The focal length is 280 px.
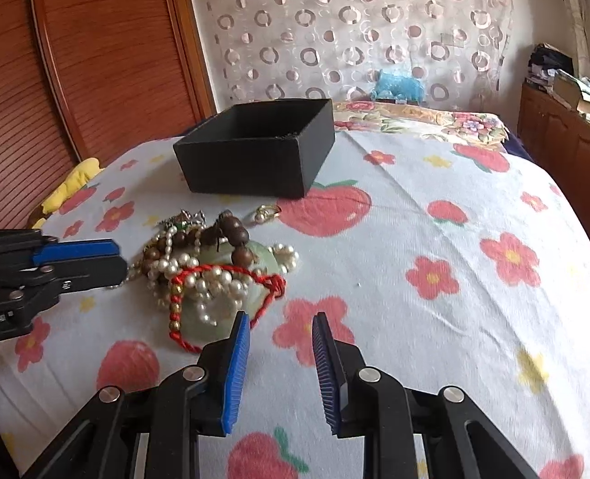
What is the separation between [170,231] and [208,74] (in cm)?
240.7

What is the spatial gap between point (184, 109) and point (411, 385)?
1446mm

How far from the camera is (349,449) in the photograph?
0.10 m

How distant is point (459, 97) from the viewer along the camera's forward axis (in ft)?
5.17

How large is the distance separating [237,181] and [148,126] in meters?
1.06

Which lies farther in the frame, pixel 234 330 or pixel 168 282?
pixel 168 282

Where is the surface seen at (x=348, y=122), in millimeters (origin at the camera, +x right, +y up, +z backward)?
(241, 520, -1154)

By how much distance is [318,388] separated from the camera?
0.401ft

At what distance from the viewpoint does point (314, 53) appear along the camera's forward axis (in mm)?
1738

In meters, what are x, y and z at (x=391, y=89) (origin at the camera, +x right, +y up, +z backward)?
(0.696, 1.069, -1.715)

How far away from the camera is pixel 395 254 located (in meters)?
0.18

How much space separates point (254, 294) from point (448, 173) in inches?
8.98

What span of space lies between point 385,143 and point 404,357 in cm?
25.9

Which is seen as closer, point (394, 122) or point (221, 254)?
point (221, 254)

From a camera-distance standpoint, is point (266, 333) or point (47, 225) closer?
point (266, 333)

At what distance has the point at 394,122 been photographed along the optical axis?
110.3 centimetres

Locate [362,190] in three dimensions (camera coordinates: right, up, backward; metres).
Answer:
(0.060, 0.043, -0.241)

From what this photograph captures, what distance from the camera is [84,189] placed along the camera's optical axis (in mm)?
362

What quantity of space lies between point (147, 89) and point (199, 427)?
1291mm

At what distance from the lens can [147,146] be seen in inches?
17.46

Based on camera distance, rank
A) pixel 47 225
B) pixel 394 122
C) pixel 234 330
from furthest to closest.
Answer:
pixel 394 122 > pixel 47 225 > pixel 234 330

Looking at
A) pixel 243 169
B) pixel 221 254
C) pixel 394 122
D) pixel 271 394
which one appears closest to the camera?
pixel 271 394

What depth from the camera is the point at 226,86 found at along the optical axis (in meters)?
2.09
